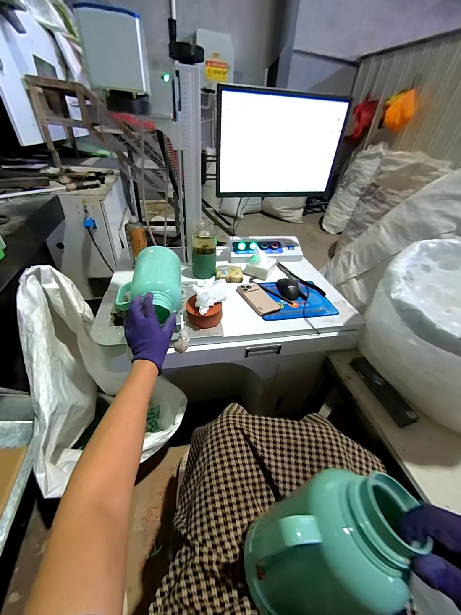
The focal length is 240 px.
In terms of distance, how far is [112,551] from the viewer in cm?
24.7

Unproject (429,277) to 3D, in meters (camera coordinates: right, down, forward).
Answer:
(0.477, -0.073, 0.564)

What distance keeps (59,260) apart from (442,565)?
161.1cm

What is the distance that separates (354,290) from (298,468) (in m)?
0.77

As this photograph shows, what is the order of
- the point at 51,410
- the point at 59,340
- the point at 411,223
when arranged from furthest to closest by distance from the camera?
the point at 59,340 → the point at 411,223 → the point at 51,410

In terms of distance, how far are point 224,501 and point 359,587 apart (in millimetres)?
235

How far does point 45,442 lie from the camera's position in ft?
2.02

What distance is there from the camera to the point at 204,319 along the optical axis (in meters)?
0.65

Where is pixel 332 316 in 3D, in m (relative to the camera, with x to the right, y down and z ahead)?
(0.313, 0.028, 0.722)

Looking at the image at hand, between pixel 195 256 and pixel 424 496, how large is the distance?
826 mm

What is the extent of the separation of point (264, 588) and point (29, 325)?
2.765 feet

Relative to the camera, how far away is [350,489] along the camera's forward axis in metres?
0.28

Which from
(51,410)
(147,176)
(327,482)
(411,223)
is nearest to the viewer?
(327,482)

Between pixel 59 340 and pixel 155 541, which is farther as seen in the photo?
pixel 59 340

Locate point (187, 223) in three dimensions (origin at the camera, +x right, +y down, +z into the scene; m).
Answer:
(-0.146, -0.288, 0.808)

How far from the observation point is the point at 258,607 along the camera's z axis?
32.1cm

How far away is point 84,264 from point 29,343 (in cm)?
73.6

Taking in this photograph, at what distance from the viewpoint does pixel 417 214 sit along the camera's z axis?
0.83 meters

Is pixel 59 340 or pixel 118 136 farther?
pixel 118 136

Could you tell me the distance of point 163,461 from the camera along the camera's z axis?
843 mm

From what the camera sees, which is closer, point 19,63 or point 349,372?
point 349,372

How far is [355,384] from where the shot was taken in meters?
0.67

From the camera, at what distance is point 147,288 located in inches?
22.22
